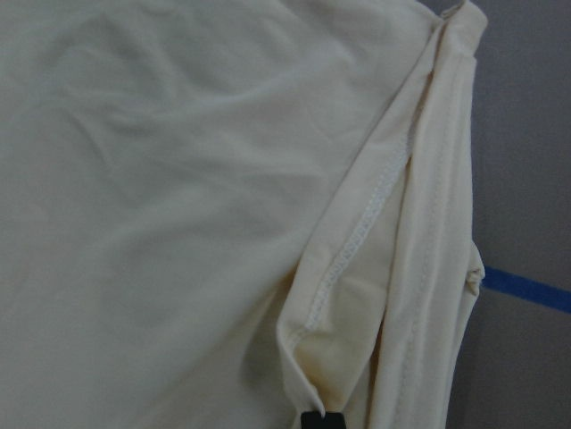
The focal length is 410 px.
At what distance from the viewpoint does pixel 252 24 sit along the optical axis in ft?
0.694

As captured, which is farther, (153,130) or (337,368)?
(153,130)

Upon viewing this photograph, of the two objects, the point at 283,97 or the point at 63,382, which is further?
the point at 283,97

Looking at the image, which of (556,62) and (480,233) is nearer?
(480,233)

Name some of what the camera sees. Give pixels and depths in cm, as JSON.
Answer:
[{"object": "shirt", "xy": [177, 178], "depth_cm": 19.2}]

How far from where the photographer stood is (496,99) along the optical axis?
213 millimetres

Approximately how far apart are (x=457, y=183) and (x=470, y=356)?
0.255ft

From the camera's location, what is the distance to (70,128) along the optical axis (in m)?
0.195

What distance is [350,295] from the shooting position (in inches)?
6.88

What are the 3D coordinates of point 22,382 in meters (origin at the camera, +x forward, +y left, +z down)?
(0.166, 0.107, 0.068)

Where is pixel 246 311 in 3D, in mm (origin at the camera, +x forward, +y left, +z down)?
(174, 17, 41)

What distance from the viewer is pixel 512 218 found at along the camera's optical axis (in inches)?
7.82

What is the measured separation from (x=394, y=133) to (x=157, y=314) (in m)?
0.134

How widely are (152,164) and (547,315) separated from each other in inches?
7.73

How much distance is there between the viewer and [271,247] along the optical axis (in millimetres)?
182

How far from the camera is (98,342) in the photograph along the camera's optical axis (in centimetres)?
17.1

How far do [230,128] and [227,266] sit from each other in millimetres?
65

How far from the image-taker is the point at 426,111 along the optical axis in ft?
0.634
